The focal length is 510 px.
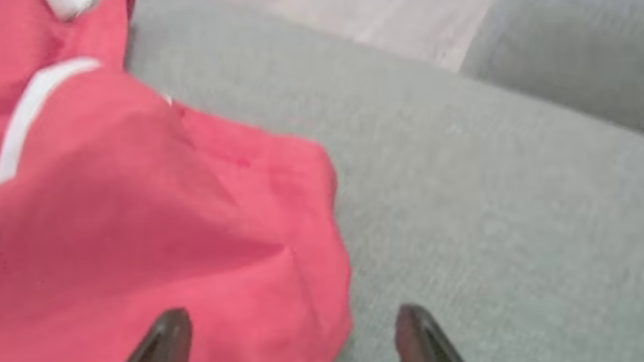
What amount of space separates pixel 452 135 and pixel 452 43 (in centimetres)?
76.6

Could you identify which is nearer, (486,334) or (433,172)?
(486,334)

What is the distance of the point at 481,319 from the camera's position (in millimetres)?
163

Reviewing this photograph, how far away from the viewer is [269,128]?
243mm

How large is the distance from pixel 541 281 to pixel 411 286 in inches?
1.73

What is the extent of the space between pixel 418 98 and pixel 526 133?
0.053 m

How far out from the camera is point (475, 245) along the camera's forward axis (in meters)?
0.187

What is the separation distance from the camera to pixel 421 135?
0.239 metres

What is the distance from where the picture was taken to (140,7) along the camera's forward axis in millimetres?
350

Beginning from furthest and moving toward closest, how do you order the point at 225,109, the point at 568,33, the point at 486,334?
the point at 568,33 > the point at 225,109 > the point at 486,334

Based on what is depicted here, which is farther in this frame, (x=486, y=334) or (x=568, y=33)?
(x=568, y=33)

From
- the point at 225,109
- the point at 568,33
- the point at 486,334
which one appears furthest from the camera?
the point at 568,33

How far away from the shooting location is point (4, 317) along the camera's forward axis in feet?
0.436

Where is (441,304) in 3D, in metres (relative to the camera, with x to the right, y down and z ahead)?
(0.040, 0.041, 0.168)

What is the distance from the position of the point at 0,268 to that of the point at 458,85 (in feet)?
0.726

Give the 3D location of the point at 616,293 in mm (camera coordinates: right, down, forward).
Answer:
(98, 37, 170)

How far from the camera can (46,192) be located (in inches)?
5.14

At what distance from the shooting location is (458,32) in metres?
0.974

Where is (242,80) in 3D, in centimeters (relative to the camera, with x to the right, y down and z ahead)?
(-4.2, -5.1, 27.7)

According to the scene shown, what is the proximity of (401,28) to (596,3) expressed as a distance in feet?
2.103

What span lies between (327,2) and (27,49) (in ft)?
2.937

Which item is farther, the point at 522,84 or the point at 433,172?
the point at 522,84

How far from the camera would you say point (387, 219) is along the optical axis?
198 mm
